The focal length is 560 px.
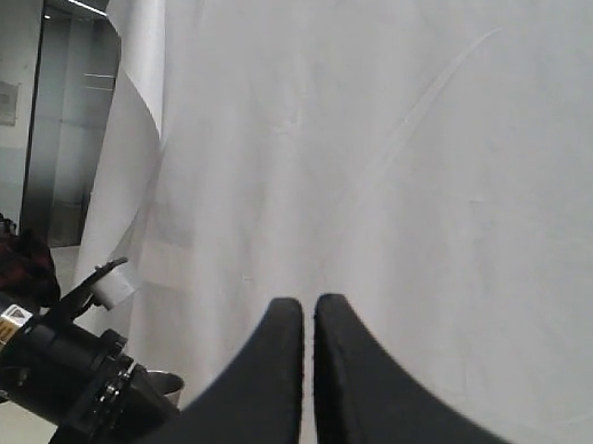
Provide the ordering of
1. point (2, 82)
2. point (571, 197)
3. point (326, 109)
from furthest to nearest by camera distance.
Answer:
point (2, 82) > point (326, 109) > point (571, 197)

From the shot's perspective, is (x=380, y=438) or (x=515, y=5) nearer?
(x=380, y=438)

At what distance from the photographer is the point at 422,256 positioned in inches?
31.91

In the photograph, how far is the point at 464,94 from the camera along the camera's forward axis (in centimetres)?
78.2

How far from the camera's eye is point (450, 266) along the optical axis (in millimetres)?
796

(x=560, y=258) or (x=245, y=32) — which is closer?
(x=560, y=258)

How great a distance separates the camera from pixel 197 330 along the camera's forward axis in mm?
975

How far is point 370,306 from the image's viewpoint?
33.17 inches

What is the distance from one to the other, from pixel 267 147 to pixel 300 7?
223 millimetres

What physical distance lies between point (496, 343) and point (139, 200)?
2.055 ft

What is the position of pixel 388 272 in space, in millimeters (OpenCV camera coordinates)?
(135, 74, 830)

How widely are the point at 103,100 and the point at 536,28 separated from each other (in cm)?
559.5

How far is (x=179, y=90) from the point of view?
96.3 centimetres

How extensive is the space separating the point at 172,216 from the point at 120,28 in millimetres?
360

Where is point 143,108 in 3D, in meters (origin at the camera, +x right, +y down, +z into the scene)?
(-0.262, -0.196, 0.961)

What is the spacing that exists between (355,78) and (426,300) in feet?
1.12

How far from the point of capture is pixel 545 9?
2.426 feet

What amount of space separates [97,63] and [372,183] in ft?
17.91

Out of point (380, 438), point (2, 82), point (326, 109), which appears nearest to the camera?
point (380, 438)

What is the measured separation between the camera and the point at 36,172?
5289 mm

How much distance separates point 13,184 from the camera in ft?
16.96

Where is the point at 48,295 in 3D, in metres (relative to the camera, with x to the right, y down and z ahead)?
(-0.541, 0.161, 1.239)

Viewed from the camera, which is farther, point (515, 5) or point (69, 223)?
point (69, 223)
